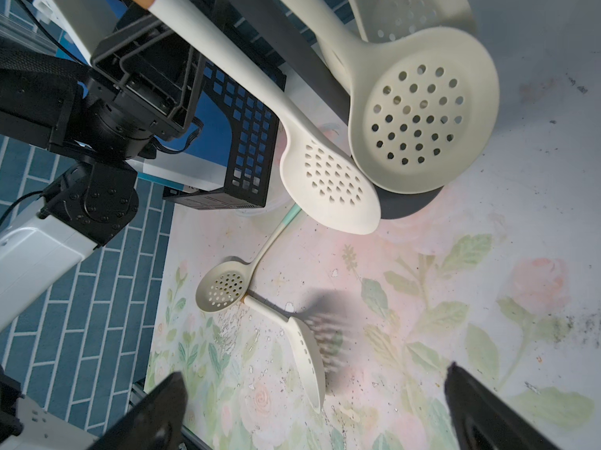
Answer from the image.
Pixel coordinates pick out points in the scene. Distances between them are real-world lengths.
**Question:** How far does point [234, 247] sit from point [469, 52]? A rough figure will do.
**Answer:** 48cm.

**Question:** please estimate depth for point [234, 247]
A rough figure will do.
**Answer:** 55cm.

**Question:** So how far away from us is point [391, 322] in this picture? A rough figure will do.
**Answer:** 31cm.

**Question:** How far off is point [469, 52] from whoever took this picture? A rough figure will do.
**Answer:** 16cm.

